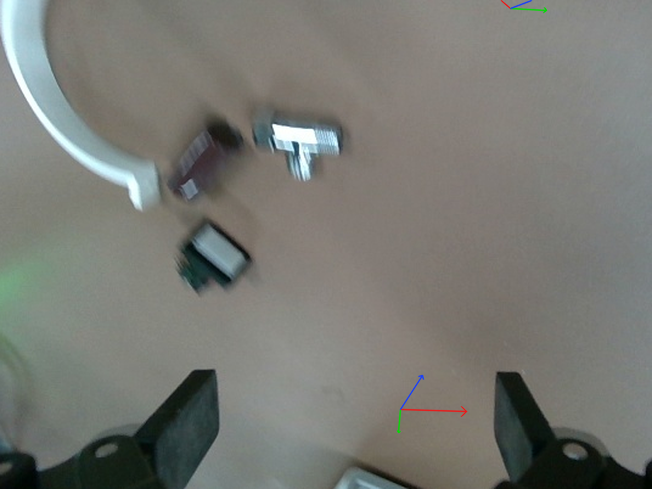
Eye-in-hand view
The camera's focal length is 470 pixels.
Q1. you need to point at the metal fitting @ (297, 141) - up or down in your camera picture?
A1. Go up.

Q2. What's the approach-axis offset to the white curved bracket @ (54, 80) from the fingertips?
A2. About 194 mm, forward only.

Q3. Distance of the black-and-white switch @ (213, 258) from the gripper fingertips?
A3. About 240 mm.

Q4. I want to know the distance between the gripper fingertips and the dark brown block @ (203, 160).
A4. About 222 mm straight-line.

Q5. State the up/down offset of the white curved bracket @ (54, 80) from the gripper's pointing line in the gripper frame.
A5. Jog 148 mm up.

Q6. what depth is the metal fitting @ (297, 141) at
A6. That's 312 mm.

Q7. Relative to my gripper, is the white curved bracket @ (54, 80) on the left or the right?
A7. left

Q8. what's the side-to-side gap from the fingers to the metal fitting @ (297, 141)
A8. 48 mm to the left to line up with the metal fitting @ (297, 141).

